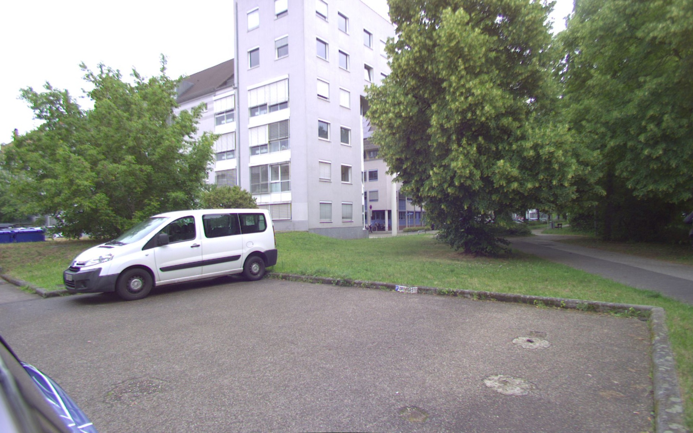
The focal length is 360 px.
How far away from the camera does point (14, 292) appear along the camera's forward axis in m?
8.96

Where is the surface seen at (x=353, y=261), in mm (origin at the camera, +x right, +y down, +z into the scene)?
(449, 1573, 12666)

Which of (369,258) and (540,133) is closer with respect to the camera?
(540,133)

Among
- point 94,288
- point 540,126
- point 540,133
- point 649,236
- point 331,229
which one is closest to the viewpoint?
point 94,288

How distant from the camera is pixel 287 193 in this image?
27.2 m

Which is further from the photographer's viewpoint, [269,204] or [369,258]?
[269,204]

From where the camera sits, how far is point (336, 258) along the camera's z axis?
13.9 meters

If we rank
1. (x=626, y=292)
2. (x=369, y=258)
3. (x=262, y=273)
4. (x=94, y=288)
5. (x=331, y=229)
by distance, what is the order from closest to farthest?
(x=626, y=292) → (x=94, y=288) → (x=262, y=273) → (x=369, y=258) → (x=331, y=229)

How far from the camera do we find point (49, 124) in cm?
1520

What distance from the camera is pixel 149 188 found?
15.6m

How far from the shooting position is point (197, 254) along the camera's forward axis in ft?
27.9

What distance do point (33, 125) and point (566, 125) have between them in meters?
21.3

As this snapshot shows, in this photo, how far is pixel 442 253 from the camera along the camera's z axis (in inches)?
598

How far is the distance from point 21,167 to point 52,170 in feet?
5.43

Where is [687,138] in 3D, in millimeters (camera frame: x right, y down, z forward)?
(10656, -2301, 11087)

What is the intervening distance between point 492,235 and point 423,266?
4211 millimetres

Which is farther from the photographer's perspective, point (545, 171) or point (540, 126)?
point (540, 126)

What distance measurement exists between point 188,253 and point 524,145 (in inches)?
381

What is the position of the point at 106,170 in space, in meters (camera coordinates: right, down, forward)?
(-9.12, -1.69, 13.99)

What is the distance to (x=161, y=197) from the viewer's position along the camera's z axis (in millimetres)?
16840

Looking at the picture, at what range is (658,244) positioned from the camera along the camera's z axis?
16.3 meters

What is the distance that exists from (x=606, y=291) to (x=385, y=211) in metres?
46.4

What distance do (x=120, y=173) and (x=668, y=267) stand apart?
18.1 meters
